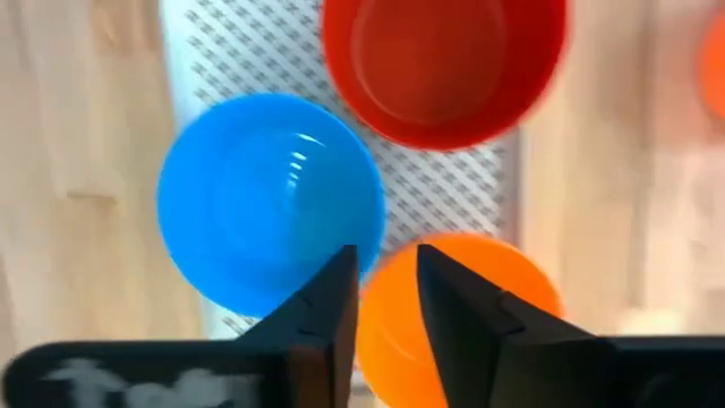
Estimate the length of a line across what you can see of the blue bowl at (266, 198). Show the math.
Physical size: about 12.5 cm
Opposite edges: (164, 240), (371, 157)
Size in the image = sqrt((371 - 164)^2 + (240 - 157)^2) = 223 px
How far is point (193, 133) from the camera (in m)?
0.202
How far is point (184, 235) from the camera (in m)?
0.217
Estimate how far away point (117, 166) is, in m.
0.250
